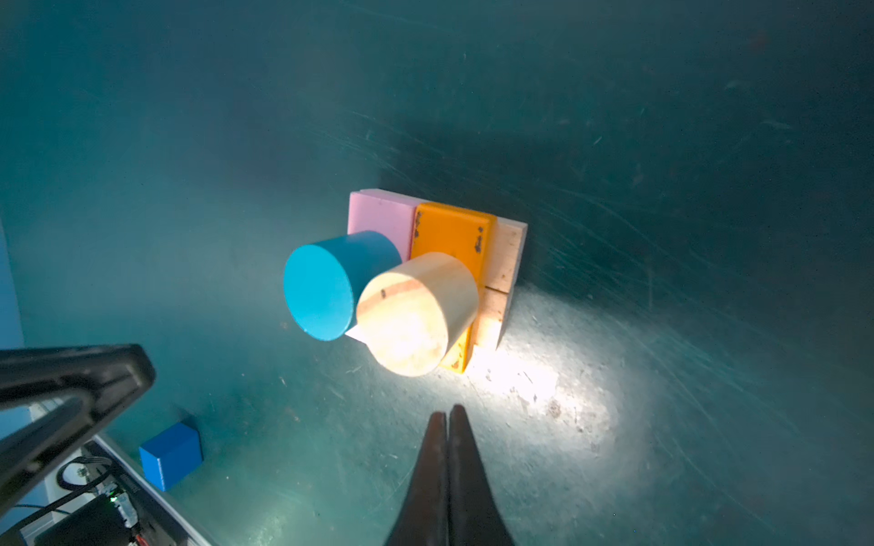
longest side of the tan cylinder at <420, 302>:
3.9 cm
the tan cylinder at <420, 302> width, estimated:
2.6 cm
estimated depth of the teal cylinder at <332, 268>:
9.2 cm
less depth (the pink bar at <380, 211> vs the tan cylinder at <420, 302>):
The tan cylinder
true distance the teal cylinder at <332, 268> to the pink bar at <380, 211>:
3.4 cm
